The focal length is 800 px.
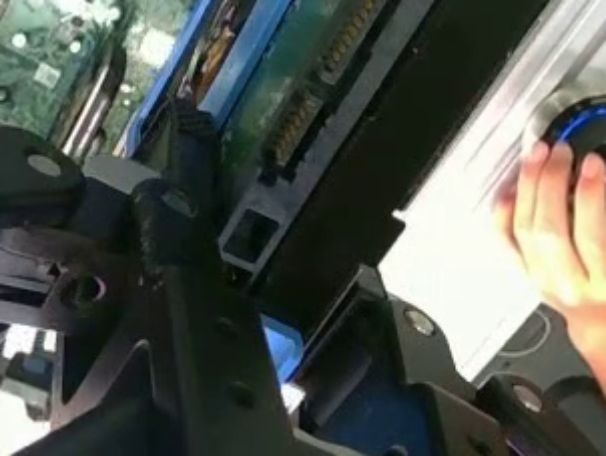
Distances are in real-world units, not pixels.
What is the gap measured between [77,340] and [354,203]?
4.7 cm

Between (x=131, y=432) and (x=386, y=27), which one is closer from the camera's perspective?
(x=131, y=432)

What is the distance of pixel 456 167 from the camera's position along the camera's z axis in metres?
0.551

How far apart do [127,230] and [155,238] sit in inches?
0.48

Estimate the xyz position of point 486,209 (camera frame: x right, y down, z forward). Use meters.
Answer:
(0.125, -0.012, 0.570)

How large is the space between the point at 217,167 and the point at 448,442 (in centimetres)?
6.6

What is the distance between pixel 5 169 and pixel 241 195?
0.124 feet

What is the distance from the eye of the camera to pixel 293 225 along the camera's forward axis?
0.125 metres

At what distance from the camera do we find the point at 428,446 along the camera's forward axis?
9.6 centimetres

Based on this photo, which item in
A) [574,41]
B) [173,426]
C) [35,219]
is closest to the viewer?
[173,426]

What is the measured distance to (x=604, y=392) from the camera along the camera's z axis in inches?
26.51

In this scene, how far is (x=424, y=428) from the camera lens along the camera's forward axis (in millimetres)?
100

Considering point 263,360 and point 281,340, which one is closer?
point 263,360

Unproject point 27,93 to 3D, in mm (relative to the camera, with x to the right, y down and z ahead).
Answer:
(-164, -80, 458)

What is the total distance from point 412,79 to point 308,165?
0.020 meters

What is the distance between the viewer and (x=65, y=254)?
106 mm

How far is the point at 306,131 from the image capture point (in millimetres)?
122

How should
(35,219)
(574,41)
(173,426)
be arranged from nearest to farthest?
(173,426) → (35,219) → (574,41)

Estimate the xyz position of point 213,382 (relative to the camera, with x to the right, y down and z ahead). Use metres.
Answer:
(-0.009, 0.016, 0.081)

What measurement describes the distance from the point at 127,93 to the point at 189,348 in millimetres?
404

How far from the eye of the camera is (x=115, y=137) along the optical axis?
1.551ft

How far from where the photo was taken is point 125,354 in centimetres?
9.4

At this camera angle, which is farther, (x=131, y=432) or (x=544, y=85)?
(x=544, y=85)
